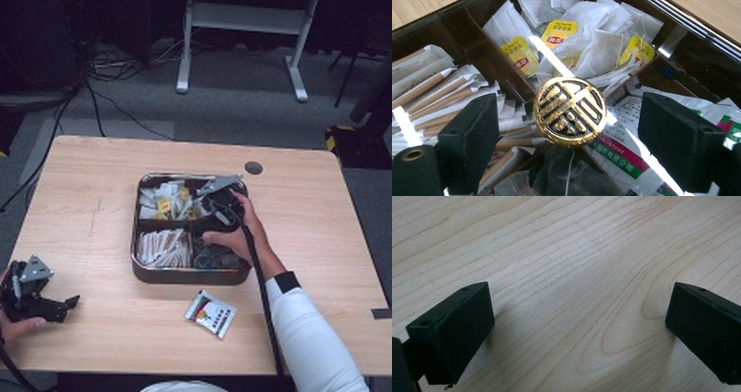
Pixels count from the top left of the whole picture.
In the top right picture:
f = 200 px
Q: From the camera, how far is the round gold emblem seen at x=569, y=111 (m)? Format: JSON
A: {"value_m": 0.088}
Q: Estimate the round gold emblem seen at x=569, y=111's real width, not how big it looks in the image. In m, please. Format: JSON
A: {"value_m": 0.032}
